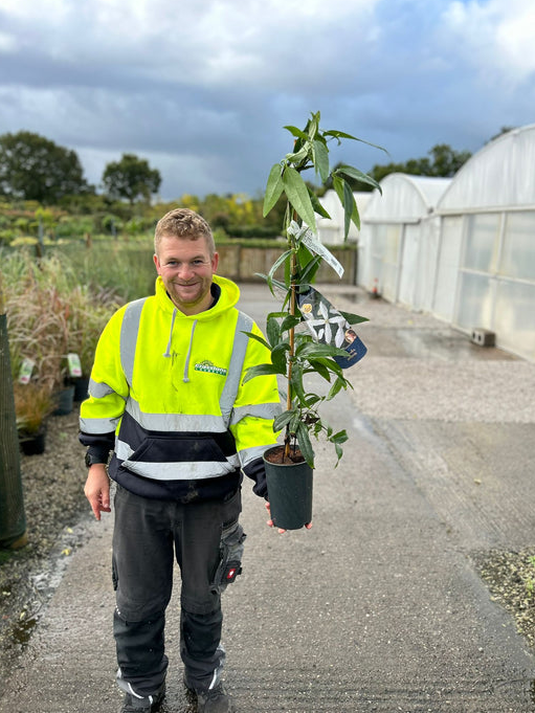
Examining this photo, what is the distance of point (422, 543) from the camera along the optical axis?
3.36 meters

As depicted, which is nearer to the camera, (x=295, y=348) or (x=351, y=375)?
(x=295, y=348)

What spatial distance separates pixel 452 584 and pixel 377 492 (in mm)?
1159

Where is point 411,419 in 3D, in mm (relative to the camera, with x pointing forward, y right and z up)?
(5838, 1518, -660)

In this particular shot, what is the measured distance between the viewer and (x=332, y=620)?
2634mm

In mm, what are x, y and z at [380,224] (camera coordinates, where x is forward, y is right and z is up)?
(17669, 3590, 4189)

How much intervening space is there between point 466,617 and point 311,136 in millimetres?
2336

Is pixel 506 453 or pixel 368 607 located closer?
pixel 368 607

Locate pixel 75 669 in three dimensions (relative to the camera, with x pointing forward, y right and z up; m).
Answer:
(2.29, -0.79, -1.29)

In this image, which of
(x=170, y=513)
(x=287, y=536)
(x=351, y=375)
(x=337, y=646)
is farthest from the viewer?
(x=351, y=375)

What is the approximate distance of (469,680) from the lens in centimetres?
230

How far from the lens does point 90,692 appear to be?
7.13 ft

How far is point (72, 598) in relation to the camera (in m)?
2.74

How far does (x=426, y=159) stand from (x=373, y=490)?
49.5 meters

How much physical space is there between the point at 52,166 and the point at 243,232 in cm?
4518

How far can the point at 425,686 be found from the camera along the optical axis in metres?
2.26

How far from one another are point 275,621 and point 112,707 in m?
0.82

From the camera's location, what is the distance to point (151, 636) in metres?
2.00

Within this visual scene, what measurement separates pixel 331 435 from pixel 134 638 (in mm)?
1014

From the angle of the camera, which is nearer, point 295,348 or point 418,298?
point 295,348

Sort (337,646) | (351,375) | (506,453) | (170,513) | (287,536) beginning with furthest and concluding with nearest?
(351,375), (506,453), (287,536), (337,646), (170,513)

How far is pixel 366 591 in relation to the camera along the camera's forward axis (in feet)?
9.42

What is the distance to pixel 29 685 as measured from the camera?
2203mm
